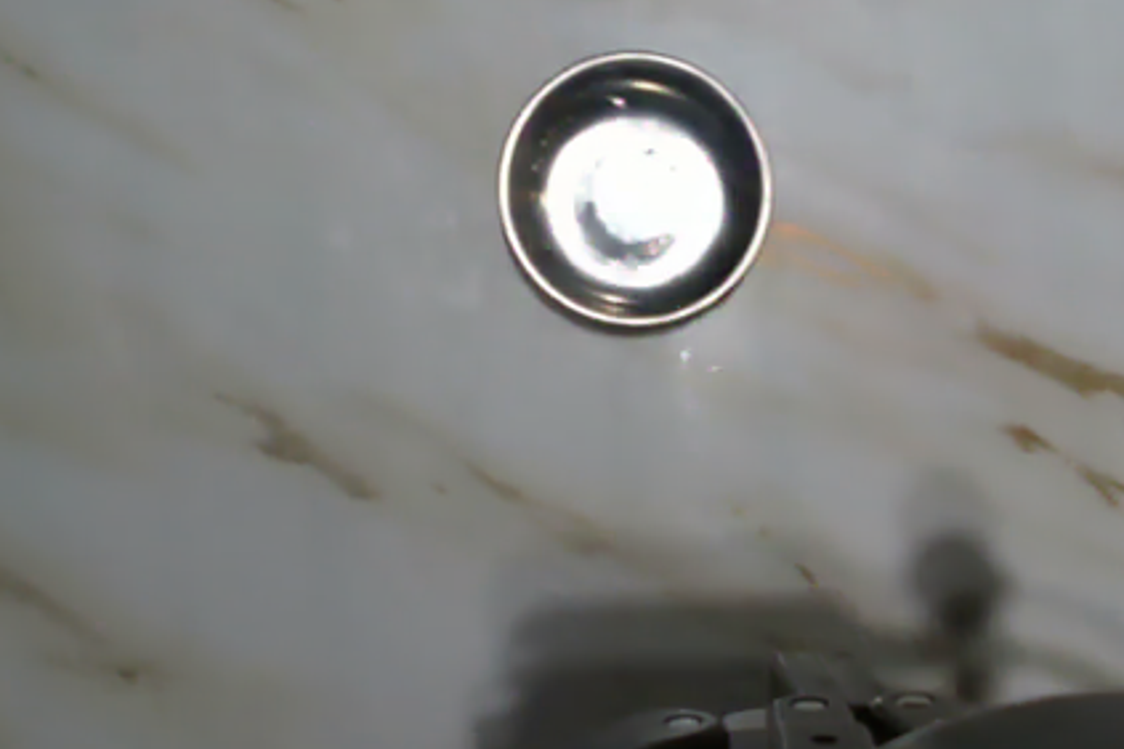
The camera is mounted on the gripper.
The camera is 35.6 cm above the tabletop.
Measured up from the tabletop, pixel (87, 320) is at 0.0 cm.
